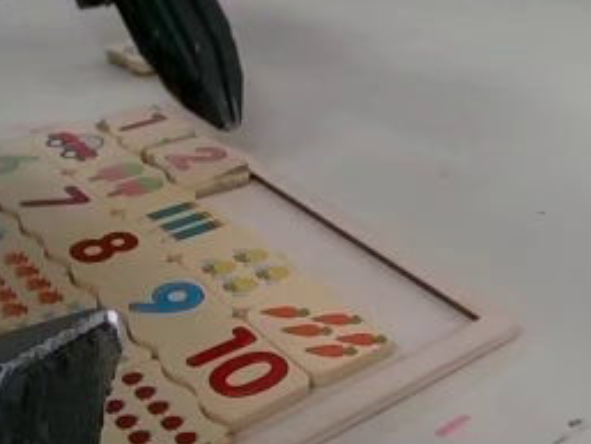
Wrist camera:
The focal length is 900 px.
How far is the spot at pixel column 233, row 159 from me, looking through this camera?
0.337m from the camera.
What depth does the camera see the spot at pixel column 454, row 194 at?
The camera is 0.328m from the spot at pixel column 454, row 194.
From the camera's point of view, how much farther is the spot at pixel column 366, row 93 than the spot at pixel column 440, row 316?
0.146m.
